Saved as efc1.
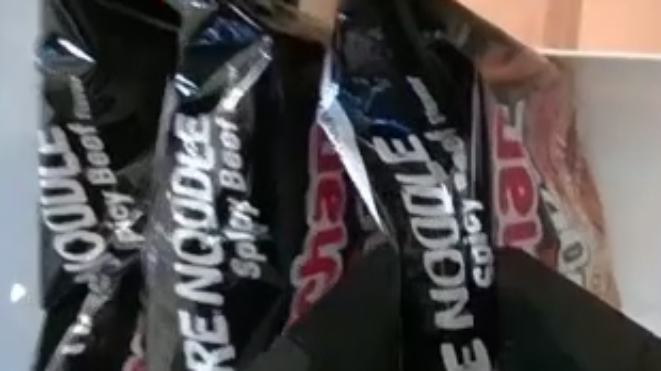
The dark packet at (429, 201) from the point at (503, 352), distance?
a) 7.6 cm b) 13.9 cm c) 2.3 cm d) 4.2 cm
c
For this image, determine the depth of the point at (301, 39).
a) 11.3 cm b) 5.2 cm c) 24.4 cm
a
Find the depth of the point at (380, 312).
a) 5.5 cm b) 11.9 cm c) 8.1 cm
c
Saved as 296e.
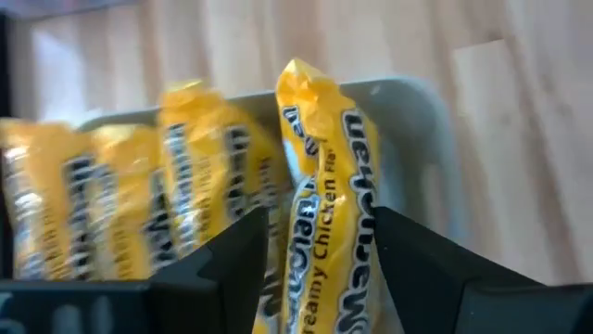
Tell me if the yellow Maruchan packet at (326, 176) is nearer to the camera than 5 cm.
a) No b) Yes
a
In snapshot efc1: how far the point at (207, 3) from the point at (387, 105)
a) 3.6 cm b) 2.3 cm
a
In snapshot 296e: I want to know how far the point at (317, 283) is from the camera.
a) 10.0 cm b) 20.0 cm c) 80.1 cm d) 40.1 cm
a
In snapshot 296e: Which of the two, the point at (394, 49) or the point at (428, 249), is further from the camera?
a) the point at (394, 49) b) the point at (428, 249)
a
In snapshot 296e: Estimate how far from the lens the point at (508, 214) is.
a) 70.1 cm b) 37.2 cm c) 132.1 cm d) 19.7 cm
d
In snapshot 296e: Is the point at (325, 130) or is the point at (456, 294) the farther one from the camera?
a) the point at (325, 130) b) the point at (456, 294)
a
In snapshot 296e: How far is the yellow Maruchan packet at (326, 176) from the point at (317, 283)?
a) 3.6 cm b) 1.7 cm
a
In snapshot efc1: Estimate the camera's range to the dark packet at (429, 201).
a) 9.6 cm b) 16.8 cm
a
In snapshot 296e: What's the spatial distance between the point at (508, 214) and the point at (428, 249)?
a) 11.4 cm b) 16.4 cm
b
